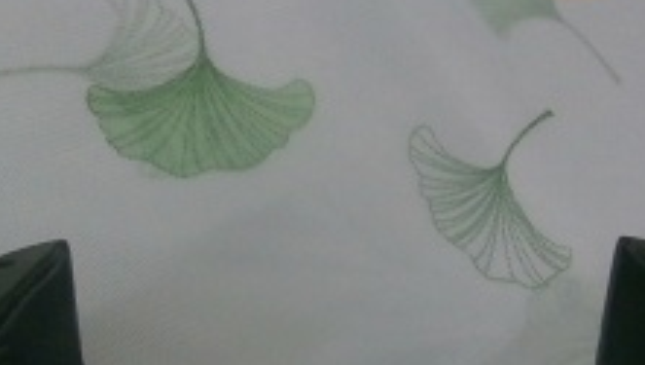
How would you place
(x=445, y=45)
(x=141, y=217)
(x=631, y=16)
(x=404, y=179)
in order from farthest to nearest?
(x=631, y=16)
(x=445, y=45)
(x=404, y=179)
(x=141, y=217)

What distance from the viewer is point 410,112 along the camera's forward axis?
0.594ft

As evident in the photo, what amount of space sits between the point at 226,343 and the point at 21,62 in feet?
0.257

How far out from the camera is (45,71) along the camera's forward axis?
143 mm

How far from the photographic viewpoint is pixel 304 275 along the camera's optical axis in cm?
14.4

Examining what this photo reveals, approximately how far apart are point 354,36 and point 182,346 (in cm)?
10.4

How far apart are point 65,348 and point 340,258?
0.075 meters

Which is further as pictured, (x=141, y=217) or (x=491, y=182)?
(x=491, y=182)

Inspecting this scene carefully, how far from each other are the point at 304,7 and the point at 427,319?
0.310 feet

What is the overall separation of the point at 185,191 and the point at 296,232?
0.027 m

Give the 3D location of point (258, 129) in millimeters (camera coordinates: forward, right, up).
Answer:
(158, -16, 13)

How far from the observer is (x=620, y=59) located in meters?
0.231

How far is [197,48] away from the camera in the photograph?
163 millimetres

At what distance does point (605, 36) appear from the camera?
23.4cm

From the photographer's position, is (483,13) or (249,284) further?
(483,13)

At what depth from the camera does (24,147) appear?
0.431 ft

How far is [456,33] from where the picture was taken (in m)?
0.205

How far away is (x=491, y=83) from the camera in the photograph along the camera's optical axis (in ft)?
0.656

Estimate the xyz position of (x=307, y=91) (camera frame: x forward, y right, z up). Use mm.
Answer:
(170, -4, 24)

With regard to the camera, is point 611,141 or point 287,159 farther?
point 611,141

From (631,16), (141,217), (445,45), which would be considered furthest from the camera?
(631,16)

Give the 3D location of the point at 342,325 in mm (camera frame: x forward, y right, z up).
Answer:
(141, 4, -32)

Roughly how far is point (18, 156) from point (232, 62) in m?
0.059
